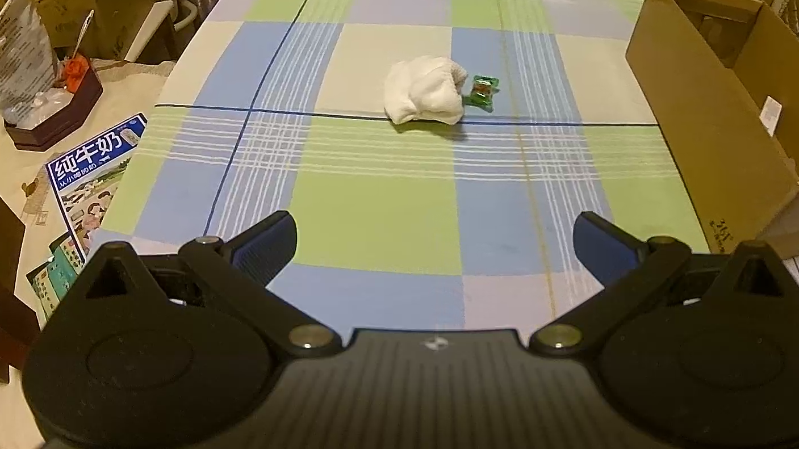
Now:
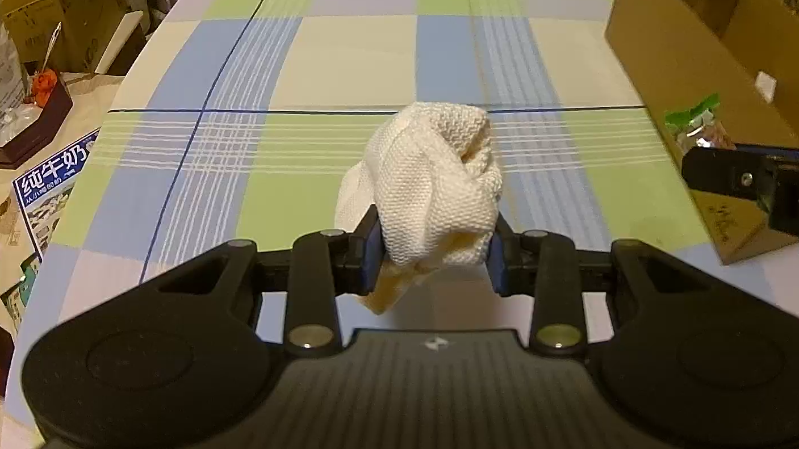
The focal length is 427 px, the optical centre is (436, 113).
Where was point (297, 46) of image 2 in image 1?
[340, 52]
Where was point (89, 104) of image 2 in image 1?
[119, 91]
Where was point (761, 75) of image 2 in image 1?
[769, 100]
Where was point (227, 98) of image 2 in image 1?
[274, 99]
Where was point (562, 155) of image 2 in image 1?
[581, 167]
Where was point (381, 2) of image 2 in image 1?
[417, 13]
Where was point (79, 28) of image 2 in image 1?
[110, 16]
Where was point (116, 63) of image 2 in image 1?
[145, 52]
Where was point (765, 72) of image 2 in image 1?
[772, 97]
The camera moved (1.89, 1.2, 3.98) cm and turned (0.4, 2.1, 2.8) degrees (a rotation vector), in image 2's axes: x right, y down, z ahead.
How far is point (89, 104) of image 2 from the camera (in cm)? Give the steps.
Same point in image 1: (119, 91)
Lens distortion: too large to triangulate
Depth by eye ≈ 75.7 cm
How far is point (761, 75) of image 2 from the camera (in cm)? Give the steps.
Same point in image 1: (769, 100)
Lens distortion: too large to triangulate
Depth by eye ≈ 42.9 cm
